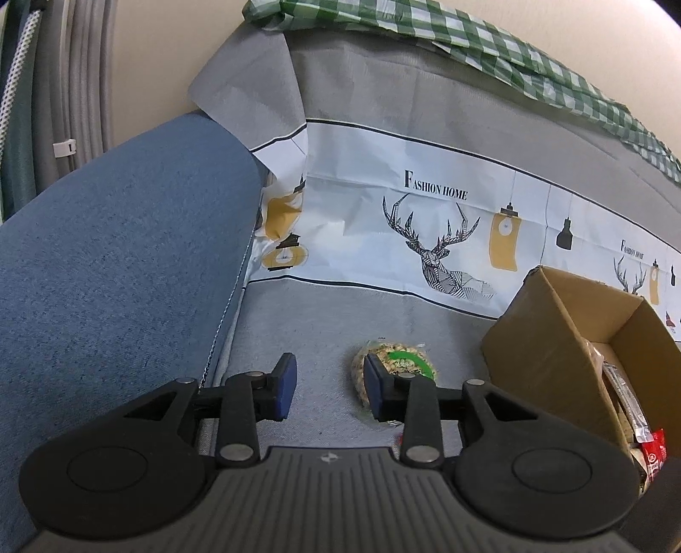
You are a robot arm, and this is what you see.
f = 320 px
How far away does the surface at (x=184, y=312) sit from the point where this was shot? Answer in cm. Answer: Estimated at 18.0 cm.
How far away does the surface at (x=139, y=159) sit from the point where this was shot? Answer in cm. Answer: Estimated at 22.4 cm.
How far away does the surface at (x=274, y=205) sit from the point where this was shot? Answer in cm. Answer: Estimated at 42.4 cm.
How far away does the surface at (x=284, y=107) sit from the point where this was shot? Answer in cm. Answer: Estimated at 38.3 cm.
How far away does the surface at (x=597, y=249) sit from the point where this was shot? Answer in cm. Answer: Estimated at 52.8 cm.
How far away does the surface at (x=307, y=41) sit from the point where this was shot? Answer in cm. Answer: Estimated at 37.3 cm.
